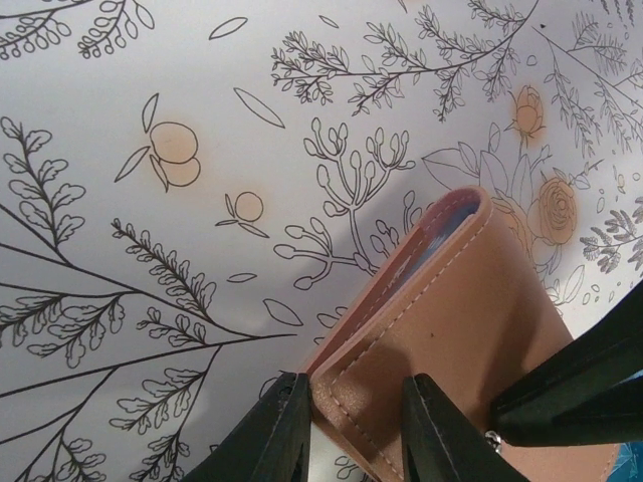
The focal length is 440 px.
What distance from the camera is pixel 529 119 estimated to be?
156 millimetres

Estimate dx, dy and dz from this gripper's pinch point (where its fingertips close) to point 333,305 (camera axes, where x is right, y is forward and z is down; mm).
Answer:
(-5, 15, -18)

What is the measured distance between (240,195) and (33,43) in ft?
0.149

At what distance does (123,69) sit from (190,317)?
0.168ft

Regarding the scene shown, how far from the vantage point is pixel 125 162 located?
0.087 metres

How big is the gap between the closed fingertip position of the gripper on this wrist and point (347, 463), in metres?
0.027

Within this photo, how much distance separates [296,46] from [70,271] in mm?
71

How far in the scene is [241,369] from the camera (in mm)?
97

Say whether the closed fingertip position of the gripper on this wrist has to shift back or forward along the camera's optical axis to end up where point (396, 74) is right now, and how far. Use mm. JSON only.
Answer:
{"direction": "forward", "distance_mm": 28}

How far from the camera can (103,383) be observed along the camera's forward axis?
0.084m

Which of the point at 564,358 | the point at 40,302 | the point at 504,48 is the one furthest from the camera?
the point at 504,48

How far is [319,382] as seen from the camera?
0.088 metres

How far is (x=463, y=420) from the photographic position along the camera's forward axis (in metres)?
0.068

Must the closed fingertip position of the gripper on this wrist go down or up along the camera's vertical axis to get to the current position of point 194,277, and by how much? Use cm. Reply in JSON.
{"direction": "up", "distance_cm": 2.6}

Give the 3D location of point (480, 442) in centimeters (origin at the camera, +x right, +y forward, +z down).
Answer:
(2.3, 6.1, 2.9)

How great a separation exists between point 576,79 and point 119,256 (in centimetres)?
18.4

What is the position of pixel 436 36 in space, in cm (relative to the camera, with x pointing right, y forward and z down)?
(3.6, 13.2, -6.3)

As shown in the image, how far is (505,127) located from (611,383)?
9.0cm

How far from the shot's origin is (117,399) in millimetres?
85

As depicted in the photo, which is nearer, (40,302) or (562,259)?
(40,302)

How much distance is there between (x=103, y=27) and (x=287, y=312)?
0.228ft

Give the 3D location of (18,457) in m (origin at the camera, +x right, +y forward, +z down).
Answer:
(-0.051, 0.077, 0.037)

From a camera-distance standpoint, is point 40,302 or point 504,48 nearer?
point 40,302

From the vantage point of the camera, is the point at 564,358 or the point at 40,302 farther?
the point at 564,358

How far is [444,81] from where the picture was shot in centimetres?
13.3

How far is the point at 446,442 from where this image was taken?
6.2 cm

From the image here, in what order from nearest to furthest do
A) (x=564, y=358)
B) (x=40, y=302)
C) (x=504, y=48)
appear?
(x=40, y=302)
(x=564, y=358)
(x=504, y=48)
